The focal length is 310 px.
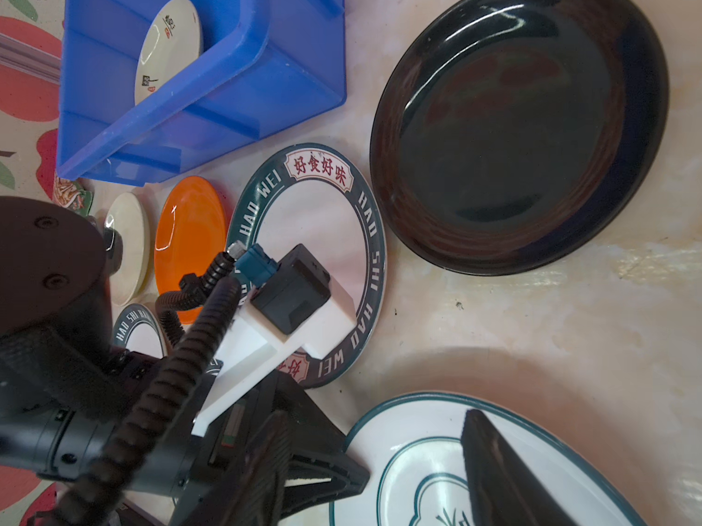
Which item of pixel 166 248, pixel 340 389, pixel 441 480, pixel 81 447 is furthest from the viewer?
pixel 166 248

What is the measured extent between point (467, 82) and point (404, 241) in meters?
0.098

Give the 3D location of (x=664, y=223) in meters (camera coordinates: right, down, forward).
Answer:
(0.143, -0.017, 0.131)

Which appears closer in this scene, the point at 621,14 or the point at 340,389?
the point at 621,14

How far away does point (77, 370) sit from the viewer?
0.129 m

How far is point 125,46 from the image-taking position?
0.424 meters

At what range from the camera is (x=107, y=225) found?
1.663 ft

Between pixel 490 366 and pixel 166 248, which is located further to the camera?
pixel 166 248

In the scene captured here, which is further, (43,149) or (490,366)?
(43,149)

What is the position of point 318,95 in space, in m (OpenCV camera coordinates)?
(-0.023, -0.117, 0.231)

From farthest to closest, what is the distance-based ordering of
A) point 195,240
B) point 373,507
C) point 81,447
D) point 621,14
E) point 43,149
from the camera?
point 43,149 → point 195,240 → point 373,507 → point 81,447 → point 621,14

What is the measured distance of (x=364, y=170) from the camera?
23.6cm

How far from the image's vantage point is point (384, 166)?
0.205 m

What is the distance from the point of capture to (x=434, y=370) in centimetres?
19.7

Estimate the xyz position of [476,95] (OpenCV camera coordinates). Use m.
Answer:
(0.076, -0.095, 0.178)

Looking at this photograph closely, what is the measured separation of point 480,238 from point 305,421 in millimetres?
145

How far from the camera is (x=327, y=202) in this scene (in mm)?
251

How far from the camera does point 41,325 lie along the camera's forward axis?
4.22 inches

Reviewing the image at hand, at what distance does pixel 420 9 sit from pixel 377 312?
0.650 ft

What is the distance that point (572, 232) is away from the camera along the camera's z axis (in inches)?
5.45

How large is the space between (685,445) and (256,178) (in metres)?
0.315

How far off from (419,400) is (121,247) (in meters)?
0.512
